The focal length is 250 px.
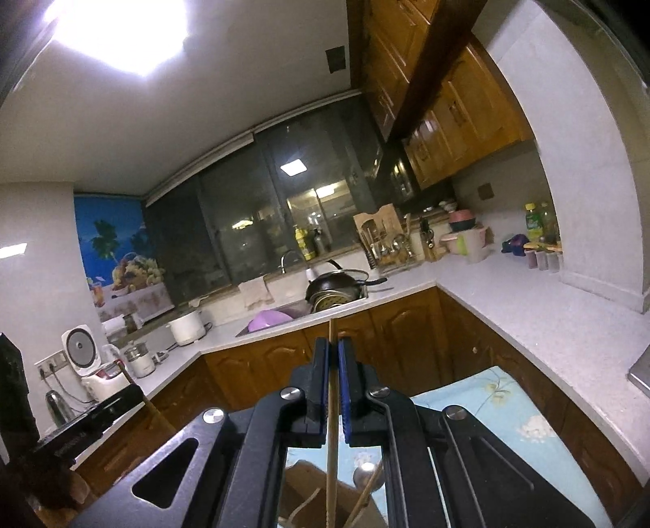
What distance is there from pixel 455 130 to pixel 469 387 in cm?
98.1

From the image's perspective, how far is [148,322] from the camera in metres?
1.689

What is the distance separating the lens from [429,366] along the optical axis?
4.071ft

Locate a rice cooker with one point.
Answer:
(83, 353)

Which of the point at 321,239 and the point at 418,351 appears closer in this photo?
the point at 418,351

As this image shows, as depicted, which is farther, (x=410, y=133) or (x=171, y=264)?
(x=171, y=264)

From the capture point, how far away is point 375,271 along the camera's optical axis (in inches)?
60.66

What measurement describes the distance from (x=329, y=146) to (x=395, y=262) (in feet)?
3.441

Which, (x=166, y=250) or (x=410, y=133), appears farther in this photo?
(x=166, y=250)

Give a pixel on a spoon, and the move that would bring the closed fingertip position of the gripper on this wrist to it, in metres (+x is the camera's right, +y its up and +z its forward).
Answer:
(362, 473), offset (0.032, -0.169, 0.076)

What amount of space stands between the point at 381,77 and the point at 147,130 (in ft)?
5.061

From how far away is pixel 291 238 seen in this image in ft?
6.247

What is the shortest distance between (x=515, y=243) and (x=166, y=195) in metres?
2.751

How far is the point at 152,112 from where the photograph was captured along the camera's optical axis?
3.313ft

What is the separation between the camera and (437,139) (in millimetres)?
1052

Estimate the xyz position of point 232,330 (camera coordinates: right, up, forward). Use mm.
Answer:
(-674, -355, 1609)

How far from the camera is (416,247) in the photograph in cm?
156.7

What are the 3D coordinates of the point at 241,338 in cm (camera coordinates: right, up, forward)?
(-50.5, -34.1, 133.2)

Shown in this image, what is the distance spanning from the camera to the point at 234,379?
137.9 centimetres
